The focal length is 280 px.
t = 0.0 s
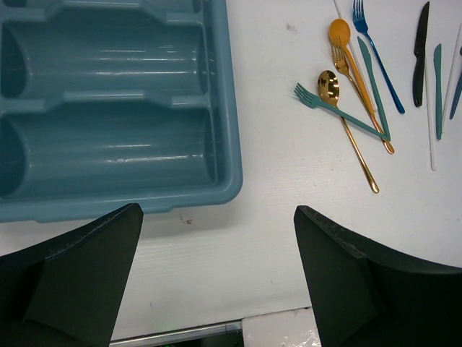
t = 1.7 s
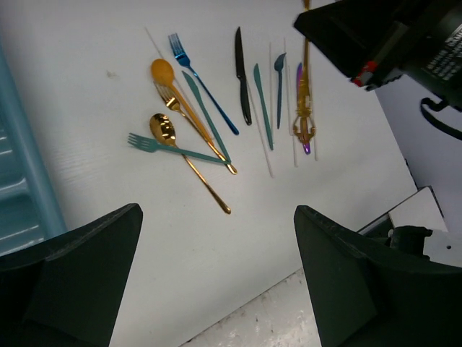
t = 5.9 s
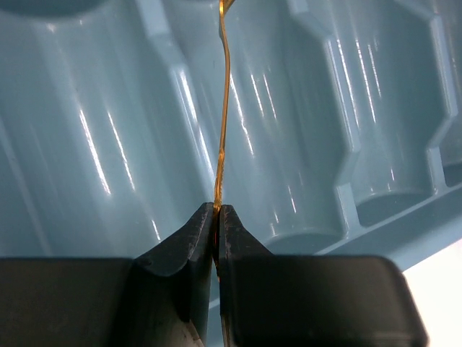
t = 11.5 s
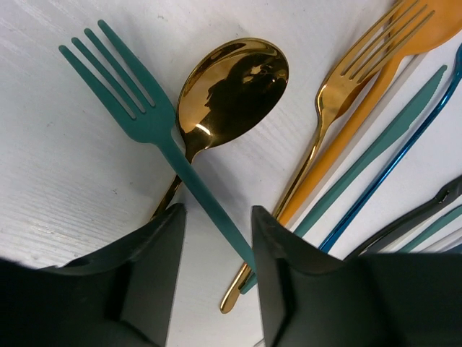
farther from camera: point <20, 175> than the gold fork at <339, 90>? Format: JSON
{"result": false}
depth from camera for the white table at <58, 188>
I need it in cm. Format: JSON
{"result_cm": 12.0}
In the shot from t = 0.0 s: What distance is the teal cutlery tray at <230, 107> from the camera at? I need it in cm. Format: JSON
{"result_cm": 32.7}
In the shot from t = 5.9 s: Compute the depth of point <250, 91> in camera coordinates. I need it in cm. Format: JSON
{"result_cm": 26.4}
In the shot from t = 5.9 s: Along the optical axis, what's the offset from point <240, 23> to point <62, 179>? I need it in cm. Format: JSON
{"result_cm": -4.3}
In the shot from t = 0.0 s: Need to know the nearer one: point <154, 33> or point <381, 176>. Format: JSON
{"result": "point <154, 33>"}
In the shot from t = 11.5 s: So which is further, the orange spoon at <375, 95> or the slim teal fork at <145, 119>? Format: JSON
{"result": "orange spoon"}
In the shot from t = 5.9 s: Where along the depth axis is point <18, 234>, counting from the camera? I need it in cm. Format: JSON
{"result_cm": 20.6}
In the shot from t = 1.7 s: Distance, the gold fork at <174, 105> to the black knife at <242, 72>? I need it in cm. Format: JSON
{"result_cm": 16.3}
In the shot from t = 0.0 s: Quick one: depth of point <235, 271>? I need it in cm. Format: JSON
{"result_cm": 38.9}
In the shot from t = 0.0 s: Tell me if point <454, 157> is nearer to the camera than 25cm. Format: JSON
{"result": false}
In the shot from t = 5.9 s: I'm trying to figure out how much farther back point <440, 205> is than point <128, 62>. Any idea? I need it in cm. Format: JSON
{"result_cm": 4.9}
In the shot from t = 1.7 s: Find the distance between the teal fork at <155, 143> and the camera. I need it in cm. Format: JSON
{"result_cm": 46.4}
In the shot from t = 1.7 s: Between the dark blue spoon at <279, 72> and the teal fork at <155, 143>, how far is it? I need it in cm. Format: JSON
{"result_cm": 31.8}
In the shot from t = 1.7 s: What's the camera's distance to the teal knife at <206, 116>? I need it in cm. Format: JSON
{"result_cm": 51.3}
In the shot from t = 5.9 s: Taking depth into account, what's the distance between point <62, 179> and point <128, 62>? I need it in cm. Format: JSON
{"result_cm": 10.5}
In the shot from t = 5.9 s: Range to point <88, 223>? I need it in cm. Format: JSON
{"result_cm": 22.1}
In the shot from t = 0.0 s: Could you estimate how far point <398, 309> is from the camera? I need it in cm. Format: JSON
{"result_cm": 6.1}
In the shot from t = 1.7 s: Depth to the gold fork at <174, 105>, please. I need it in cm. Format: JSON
{"result_cm": 49.3}
